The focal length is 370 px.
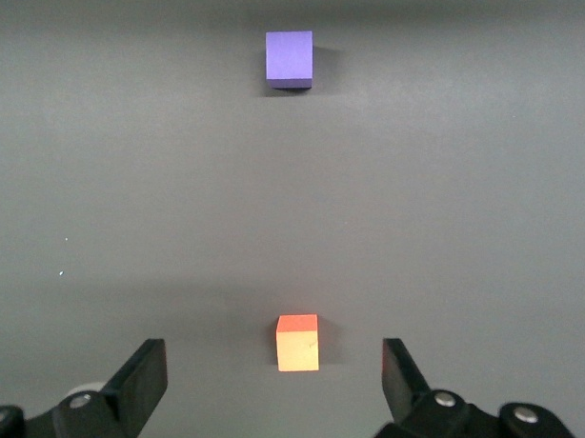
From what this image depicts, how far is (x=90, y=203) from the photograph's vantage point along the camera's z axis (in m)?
0.589

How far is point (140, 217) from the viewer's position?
1.927 feet

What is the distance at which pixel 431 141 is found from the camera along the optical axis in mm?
546

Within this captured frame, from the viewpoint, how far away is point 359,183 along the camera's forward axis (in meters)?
0.560

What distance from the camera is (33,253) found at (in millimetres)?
607

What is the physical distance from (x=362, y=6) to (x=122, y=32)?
35.7cm

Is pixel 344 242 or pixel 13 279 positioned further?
pixel 13 279

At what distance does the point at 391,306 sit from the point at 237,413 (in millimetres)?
321

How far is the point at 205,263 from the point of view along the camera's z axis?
59.2 centimetres

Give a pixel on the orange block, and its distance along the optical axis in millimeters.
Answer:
(297, 343), 550 millimeters

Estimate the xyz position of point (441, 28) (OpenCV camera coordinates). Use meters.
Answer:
(0.213, -0.273, 0.524)

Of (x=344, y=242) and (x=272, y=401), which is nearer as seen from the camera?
(x=344, y=242)

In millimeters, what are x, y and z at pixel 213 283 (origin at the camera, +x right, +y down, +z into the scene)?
(-127, 104, 595)

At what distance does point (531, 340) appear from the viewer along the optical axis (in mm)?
579

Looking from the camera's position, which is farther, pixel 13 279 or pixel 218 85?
pixel 13 279

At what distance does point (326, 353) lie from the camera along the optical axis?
60.1 cm

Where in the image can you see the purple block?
(289, 58)

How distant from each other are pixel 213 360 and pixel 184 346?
2.17 inches

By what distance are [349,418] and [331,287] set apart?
233 mm
